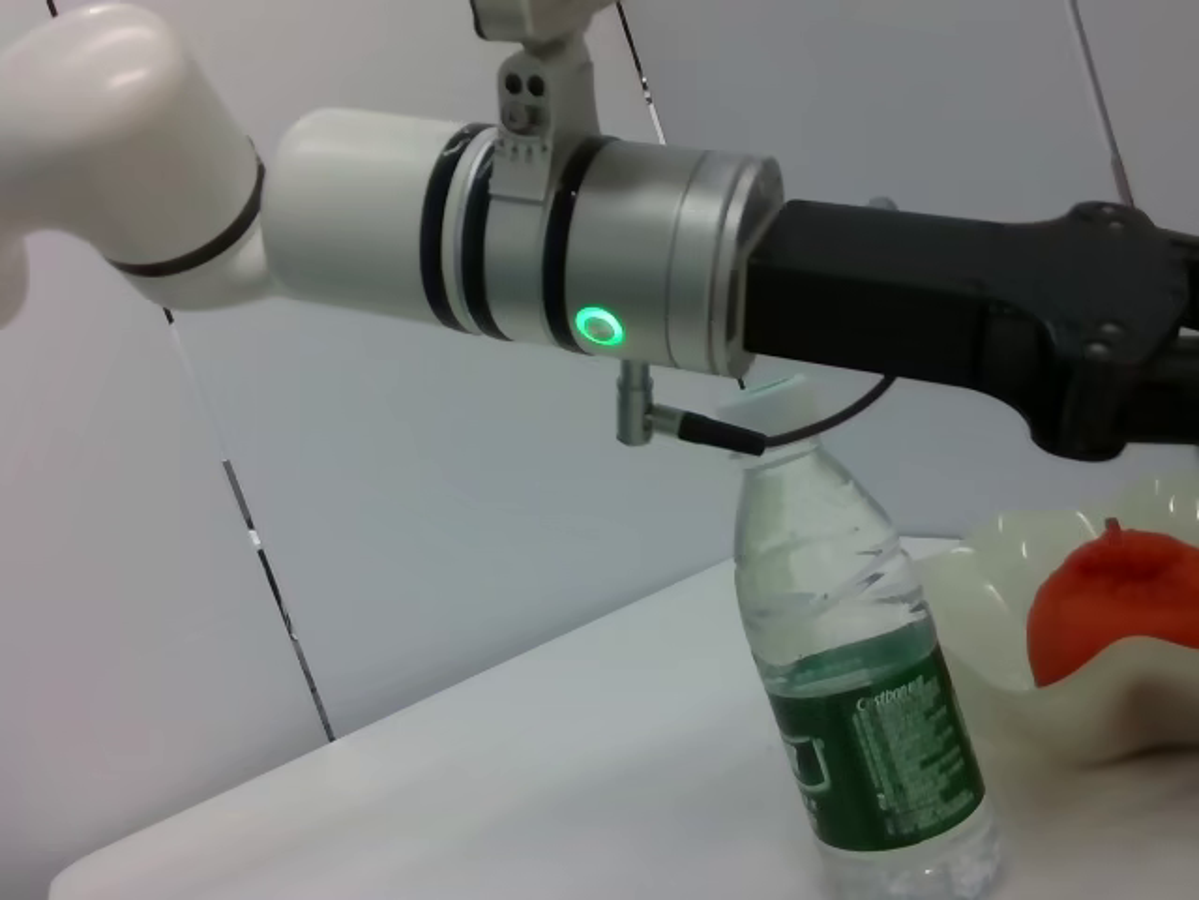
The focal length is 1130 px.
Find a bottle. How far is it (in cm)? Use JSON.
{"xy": [834, 614], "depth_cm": 35.5}
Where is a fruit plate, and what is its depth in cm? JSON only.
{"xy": [1130, 702], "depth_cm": 39.4}
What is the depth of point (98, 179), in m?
0.345
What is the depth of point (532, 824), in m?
0.549
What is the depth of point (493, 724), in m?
0.718
